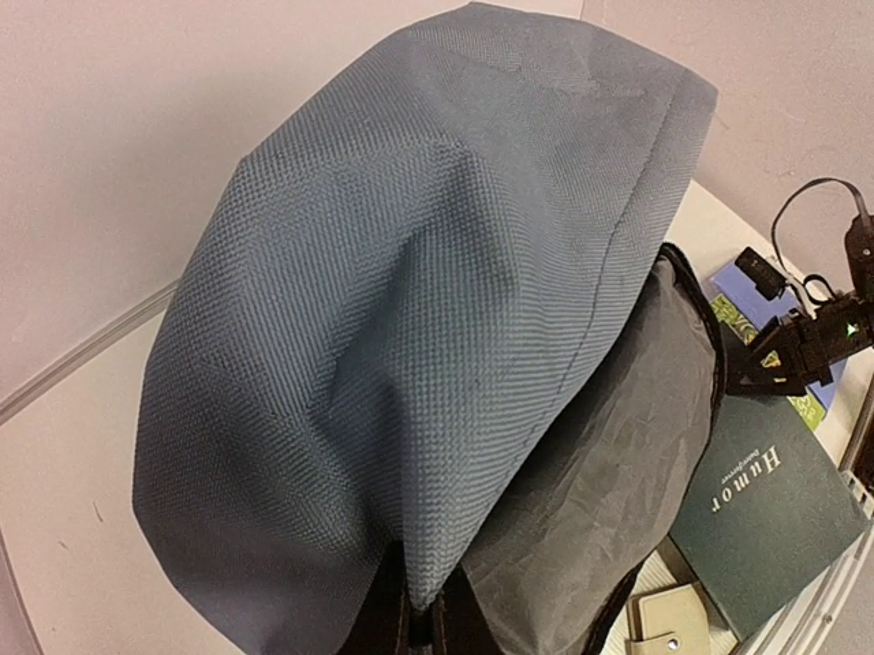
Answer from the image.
Operator: Going by the photo, to move the thick green-covered paperback book located at (769, 512) to where the bag located at (417, 272) is, would you go right or left?
Robot: left
Operator: Using the thick green-covered paperback book located at (769, 512) as the origin, is the bag located at (417, 272) up or down along the image's vertical axis?
Robot: up
Operator: Suppose the gripper extends 0.04 metres forward. Do the fingertips end up beyond the point level with the bag located at (417, 272)?
Robot: yes
Operator: The thick green-covered paperback book located at (769, 512) is where the bag located at (417, 272) needs to go. Does it have to move closer to the camera or farther from the camera?
Robot: farther
